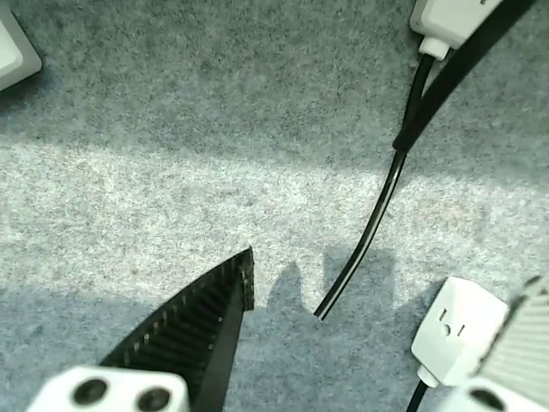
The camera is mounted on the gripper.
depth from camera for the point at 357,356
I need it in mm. It's 219 mm away.
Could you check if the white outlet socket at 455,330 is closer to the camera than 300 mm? yes
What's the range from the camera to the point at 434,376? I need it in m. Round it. That's 0.20 m.
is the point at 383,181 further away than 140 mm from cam yes
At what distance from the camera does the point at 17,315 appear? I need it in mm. 207 mm from the camera.
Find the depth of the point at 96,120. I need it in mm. Estimated at 179 mm.
